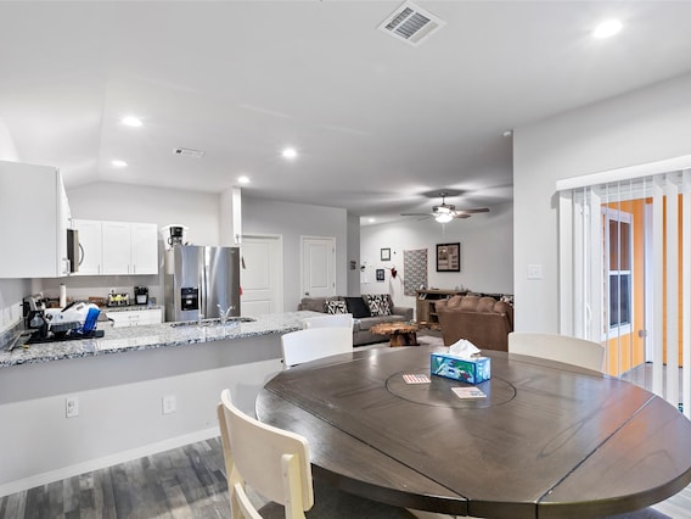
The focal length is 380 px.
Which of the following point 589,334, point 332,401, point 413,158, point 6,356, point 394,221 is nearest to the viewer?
point 332,401

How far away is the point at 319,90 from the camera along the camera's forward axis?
2.57 meters

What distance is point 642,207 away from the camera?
106 inches

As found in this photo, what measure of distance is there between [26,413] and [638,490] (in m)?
2.96

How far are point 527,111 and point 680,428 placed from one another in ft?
8.08

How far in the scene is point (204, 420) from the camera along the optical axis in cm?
292

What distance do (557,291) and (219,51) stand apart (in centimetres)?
284

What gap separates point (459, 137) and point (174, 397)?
3.20 metres

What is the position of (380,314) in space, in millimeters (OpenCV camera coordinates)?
(701, 1102, 7563)

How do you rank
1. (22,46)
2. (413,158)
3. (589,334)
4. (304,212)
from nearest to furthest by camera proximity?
(22,46) → (589,334) → (413,158) → (304,212)

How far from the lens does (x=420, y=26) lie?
1851 millimetres

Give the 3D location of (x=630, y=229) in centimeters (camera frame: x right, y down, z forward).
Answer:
(209, -22, 270)

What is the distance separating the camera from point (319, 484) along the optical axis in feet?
4.40

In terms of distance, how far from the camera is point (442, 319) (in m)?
5.35

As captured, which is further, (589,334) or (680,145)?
(589,334)

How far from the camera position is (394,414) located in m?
1.23

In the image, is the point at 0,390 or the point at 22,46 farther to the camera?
the point at 0,390

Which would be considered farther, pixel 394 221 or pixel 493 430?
pixel 394 221

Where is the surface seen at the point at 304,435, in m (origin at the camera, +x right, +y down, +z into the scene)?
(-0.12, 0.50, 1.10)

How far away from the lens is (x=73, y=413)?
2454mm

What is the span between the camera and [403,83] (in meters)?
2.45

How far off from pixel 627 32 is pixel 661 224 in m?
1.21

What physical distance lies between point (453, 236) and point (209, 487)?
7.25 m
